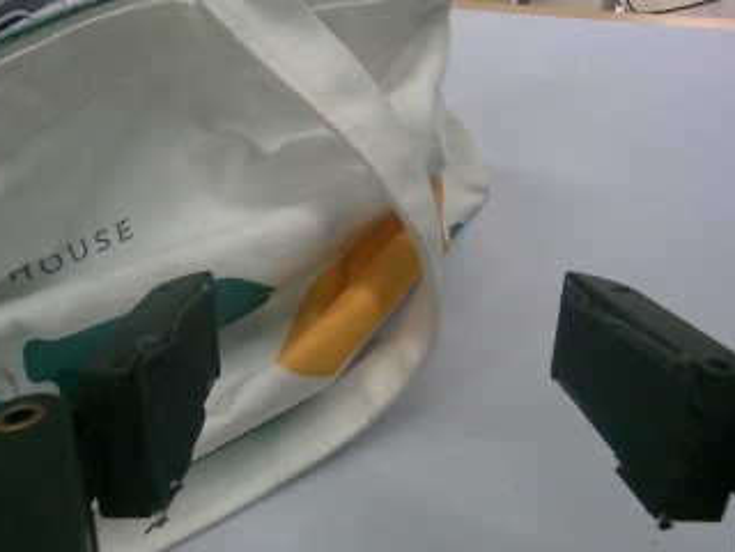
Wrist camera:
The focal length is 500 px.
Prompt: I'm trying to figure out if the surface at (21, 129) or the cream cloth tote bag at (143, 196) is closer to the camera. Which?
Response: Pretty sure it's the surface at (21, 129).

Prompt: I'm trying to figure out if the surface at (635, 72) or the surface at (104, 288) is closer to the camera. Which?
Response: Pretty sure it's the surface at (104, 288).

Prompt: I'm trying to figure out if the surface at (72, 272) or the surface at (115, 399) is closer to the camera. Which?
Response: Pretty sure it's the surface at (115, 399).

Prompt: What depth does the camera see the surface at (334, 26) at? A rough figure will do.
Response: It's 180 millimetres away.

